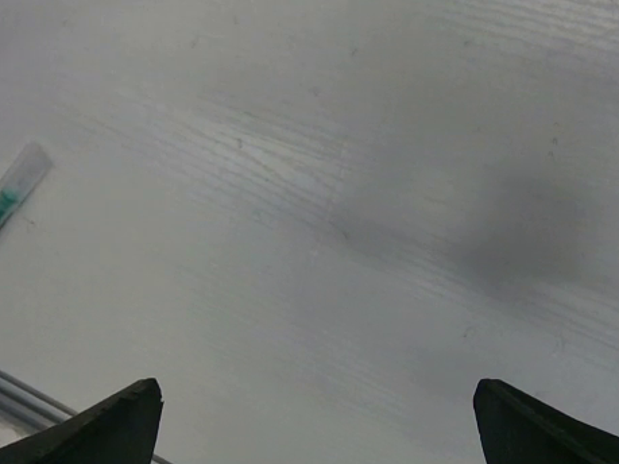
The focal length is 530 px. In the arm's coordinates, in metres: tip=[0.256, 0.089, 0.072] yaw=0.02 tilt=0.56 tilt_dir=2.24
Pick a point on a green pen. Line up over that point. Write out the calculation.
Green pen: at (33, 165)
Where the gripper would land: (389, 290)
Gap right in the picture ≈ -0.182 m
Gap up in the picture ≈ 0.044 m
Picture right, in the arm's axes = (cos(yaw), sin(yaw)) = (cos(0.02), sin(0.02)) = (1.000, 0.020)
Picture up, in the arm's axes = (-sin(yaw), cos(yaw)) = (-0.020, 1.000)
Move = gap right × picture right + gap up × picture up = -0.182 × (1.000, 0.020) + 0.044 × (-0.020, 1.000) = (-0.183, 0.040) m
New position = tip + move = (0.256, 0.089) + (-0.183, 0.040) = (0.073, 0.129) m
Length of the move = √((-0.183)² + 0.040²) = 0.187 m
Lined up before moving (within 0.02 m)? 0.187 ≥ 0.02, so no
